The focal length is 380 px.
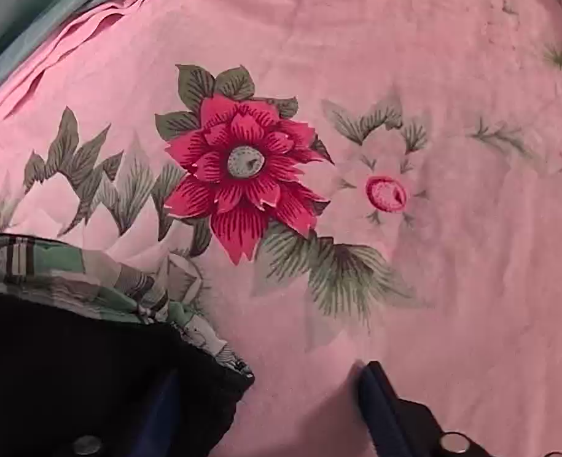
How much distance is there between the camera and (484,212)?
123mm

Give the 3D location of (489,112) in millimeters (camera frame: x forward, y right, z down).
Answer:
(143, 90, -53)

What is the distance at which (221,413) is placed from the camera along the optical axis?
0.340 feet

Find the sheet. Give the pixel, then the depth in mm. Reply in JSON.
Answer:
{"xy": [523, 243], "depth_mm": 115}

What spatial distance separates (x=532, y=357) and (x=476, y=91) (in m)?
0.116

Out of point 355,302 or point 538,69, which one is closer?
point 355,302

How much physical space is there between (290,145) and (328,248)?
0.149 feet

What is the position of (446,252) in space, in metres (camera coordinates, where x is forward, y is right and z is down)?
(0.119, 0.056, 0.007)

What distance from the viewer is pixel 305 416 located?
0.338ft

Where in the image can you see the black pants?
(63, 354)

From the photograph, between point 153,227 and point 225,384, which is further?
point 153,227

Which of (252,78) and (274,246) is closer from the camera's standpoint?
(274,246)

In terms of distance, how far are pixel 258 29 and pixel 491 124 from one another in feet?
0.401

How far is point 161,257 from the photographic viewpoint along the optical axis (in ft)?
0.438

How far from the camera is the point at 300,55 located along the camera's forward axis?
168 millimetres

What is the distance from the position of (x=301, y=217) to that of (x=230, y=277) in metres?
0.032

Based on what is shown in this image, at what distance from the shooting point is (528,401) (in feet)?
0.297

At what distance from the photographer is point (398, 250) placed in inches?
4.80

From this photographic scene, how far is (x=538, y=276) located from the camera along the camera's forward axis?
0.355ft
